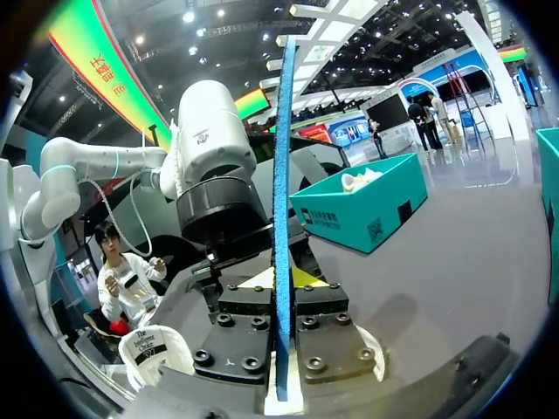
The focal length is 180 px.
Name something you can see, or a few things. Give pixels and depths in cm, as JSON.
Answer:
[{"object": "insole", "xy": [281, 175], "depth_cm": 8.8}]

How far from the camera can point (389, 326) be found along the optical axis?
16.7cm

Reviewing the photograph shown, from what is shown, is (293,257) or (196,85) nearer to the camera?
(293,257)

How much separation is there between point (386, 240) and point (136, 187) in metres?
2.878

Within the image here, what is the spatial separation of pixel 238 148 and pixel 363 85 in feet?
28.742

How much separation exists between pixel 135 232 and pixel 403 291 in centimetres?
285.7

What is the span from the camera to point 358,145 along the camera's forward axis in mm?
6257

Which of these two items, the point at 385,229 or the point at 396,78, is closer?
the point at 385,229

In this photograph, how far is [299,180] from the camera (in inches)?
110.20

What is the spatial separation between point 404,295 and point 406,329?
0.207ft

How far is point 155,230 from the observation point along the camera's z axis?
2.068m

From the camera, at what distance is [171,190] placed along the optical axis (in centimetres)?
28.3

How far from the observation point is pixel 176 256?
2.144 meters

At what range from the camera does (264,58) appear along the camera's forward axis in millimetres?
4687

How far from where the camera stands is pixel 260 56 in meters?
4.535

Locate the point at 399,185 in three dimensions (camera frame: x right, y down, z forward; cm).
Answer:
(27.8, -3.7, 38.2)

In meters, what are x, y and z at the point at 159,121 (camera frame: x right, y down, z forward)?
(-4.507, -2.873, 5.168)

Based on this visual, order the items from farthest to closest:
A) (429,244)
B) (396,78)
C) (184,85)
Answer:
(396,78), (184,85), (429,244)
